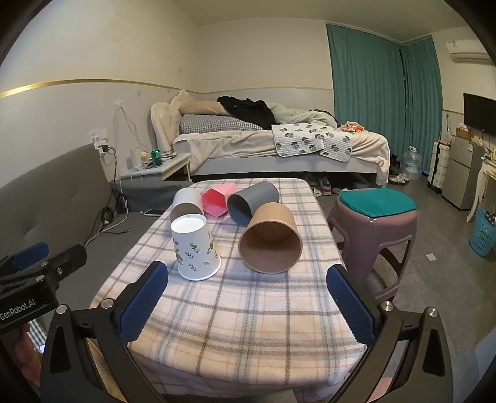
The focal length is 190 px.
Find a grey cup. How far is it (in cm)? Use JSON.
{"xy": [243, 197], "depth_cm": 36.2}
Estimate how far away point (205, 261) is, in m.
0.263
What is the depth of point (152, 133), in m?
1.505
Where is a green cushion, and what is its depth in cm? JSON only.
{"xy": [383, 202], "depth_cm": 52.8}
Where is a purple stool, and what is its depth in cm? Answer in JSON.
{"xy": [367, 237], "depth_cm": 47.4}
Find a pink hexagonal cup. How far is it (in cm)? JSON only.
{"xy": [214, 199], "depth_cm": 41.9}
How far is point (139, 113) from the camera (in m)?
1.263
